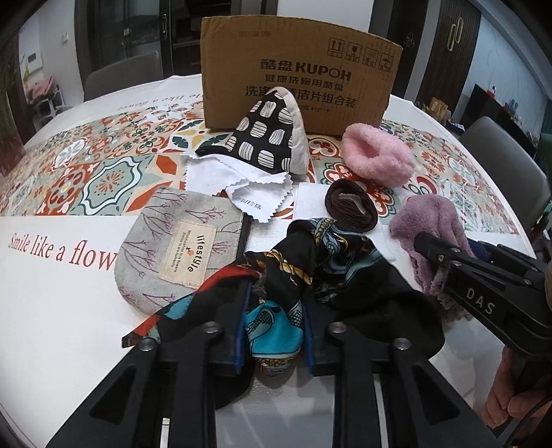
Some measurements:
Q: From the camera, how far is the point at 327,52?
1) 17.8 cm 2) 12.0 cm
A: 1) 17.8 cm
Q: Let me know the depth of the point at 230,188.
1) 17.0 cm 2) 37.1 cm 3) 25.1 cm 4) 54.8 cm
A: 1) 17.0 cm
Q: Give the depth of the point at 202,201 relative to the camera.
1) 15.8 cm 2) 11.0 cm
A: 1) 15.8 cm
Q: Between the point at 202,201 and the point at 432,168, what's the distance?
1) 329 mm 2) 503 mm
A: 1) 329 mm
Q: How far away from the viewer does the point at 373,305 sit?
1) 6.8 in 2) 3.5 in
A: 2) 3.5 in
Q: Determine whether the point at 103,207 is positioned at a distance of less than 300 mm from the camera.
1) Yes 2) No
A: 1) Yes
